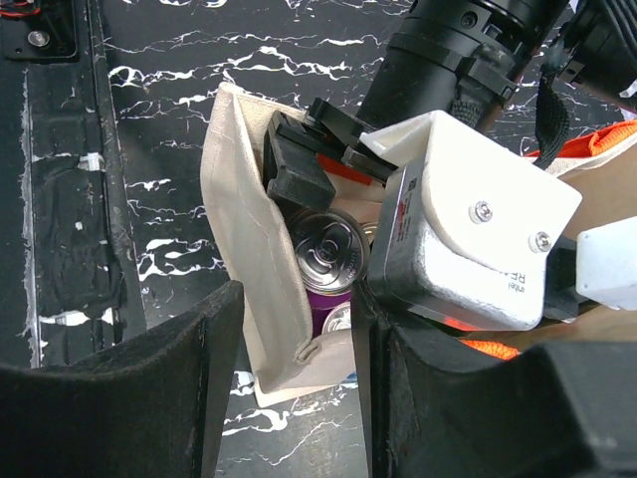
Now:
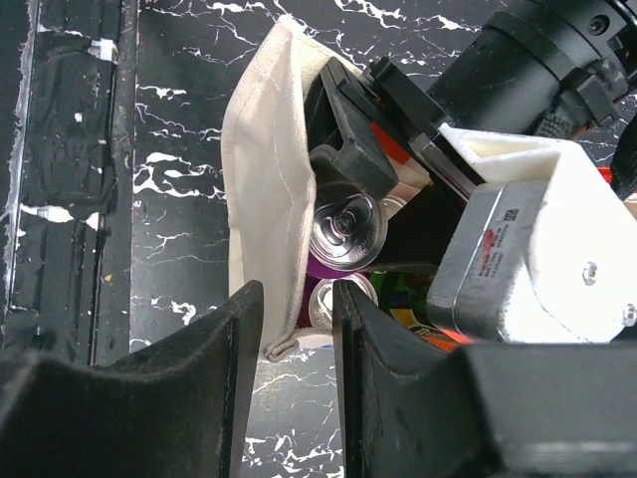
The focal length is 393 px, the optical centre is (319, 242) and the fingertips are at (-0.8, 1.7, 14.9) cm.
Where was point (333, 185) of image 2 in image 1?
[309, 220]
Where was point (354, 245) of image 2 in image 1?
[342, 269]
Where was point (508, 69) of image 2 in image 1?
[410, 75]
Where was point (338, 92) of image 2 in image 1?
[278, 135]
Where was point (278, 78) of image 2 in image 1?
[230, 134]
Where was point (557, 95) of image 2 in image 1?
[457, 83]
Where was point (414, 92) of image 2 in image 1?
[341, 117]
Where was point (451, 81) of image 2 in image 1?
[370, 99]
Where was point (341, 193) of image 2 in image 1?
[318, 225]
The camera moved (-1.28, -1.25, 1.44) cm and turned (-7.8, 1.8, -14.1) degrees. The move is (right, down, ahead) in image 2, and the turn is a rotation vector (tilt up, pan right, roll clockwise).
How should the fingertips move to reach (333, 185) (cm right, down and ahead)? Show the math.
Same point in image 1: (309, 220)
Lens distortion: small
Without the rotation = (309, 220) rotated by (7.8, -1.8, 14.1) degrees = (309, 163)
Parallax in x = 309 - 333 = -24 px
Pixels from centre = 309 - 319 = -10 px
Depth = (focal length × move right - pixels from centre × move ahead) / parallax = (393 × (-1.28) - (-10) × 1.44) / (-24) = (-503.04 - (-14.4)) / (-24) = -488.64 / (-24) = 20.4 cm
Right of the camera = (x - centre x) × depth / focal length = (333 - 319) × 20.4 / 393 = 0.7 cm
Down from the camera = (y - centre y) × depth / focal length = (185 - 242) × 20.4 / 393 = -3.0 cm
From the fingertips = (right, down, depth) - fingertips = (0.7, -3.0, 20.4) - (-0.8, 1.7, 14.9) = (1.5, -4.7, 5.5) cm
Between the fingers? no
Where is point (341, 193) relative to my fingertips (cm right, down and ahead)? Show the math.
Same point in image 1: (318, 225)
Lens distortion: small
Without the rotation = (318, 225) rotated by (7.8, -1.8, 14.1) degrees = (317, 170)
Parallax in x = 317 - 341 = -24 px
Pixels from centre = 317 - 319 = -2 px
Depth = (focal length × move right - pixels from centre × move ahead) / parallax = (393 × (-1.28) - (-2) × 1.44) / (-24) = (-503.04 - (-2.88)) / (-24) = -500.16 / (-24) = 20.8 cm
Right of the camera = (x - centre x) × depth / focal length = (341 - 319) × 20.8 / 393 = 1.2 cm
Down from the camera = (y - centre y) × depth / focal length = (193 - 242) × 20.8 / 393 = -2.6 cm
From the fingertips = (right, down, depth) - fingertips = (1.2, -2.6, 20.8) - (-0.8, 1.7, 14.9) = (2.0, -4.3, 5.9) cm
Between the fingers? no
